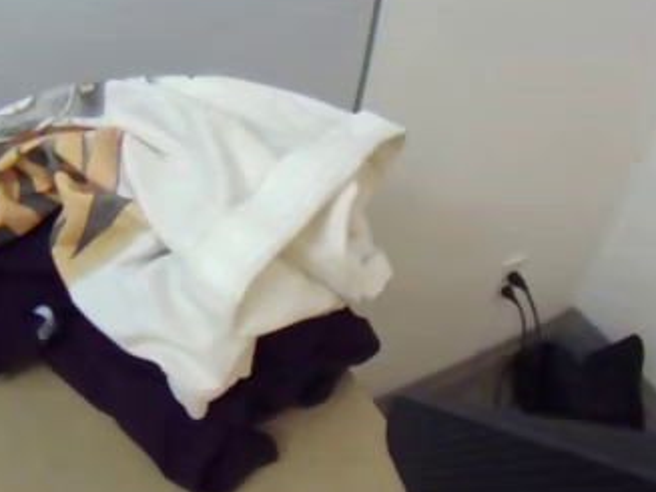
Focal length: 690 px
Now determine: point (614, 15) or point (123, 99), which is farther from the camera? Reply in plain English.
Given point (614, 15) and point (123, 99), the farther one from the lens is point (614, 15).
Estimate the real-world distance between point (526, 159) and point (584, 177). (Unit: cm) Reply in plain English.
The direct distance between point (526, 159) and point (584, 177) works out to 26.7 centimetres.
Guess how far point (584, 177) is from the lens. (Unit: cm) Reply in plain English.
Point (584, 177) appears at a camera distance of 137.9 centimetres.
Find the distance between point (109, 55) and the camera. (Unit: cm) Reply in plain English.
From where the picture was taken, point (109, 55) is about 61.2 centimetres away.
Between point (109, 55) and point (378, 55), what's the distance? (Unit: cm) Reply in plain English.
The distance of point (109, 55) from point (378, 55) is about 34.8 centimetres.
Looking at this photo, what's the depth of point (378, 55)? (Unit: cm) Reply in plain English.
Point (378, 55) lies at roughly 82.6 centimetres from the camera.
